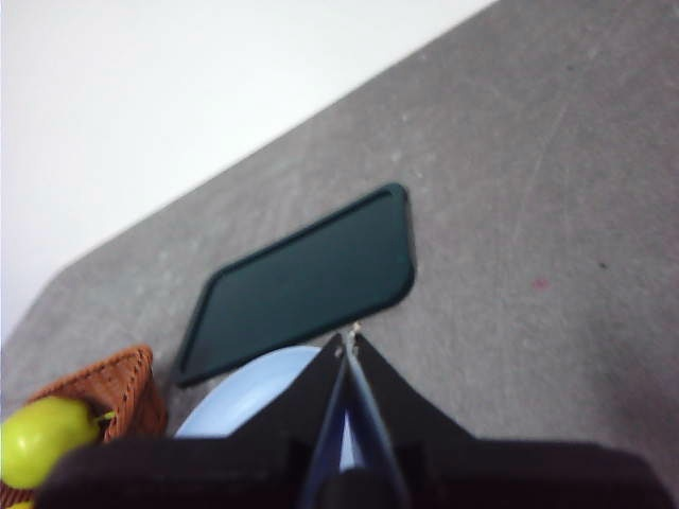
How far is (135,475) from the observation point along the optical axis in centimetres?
5.3

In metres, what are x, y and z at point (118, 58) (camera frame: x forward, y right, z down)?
(0.757, -0.361, -0.306)

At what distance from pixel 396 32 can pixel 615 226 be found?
529 millimetres

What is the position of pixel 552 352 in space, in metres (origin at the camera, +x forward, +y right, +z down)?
(0.277, 0.118, 0.057)

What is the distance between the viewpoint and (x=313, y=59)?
2.471 feet

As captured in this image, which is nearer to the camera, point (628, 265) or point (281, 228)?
point (628, 265)

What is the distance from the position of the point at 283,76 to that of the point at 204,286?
1.275 ft

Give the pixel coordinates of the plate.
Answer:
[265,398]

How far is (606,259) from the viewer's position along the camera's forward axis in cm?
29.8

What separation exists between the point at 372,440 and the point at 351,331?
0.958ft

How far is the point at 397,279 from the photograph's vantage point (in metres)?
0.38

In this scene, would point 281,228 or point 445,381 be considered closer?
point 445,381

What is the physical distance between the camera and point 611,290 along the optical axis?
0.28 metres

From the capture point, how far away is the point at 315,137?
2.382 feet

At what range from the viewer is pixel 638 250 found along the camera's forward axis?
0.947 feet

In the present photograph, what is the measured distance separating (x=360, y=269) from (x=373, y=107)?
337 mm

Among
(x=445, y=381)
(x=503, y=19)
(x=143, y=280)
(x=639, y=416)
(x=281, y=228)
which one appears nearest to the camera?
(x=639, y=416)

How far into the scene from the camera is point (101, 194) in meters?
0.93
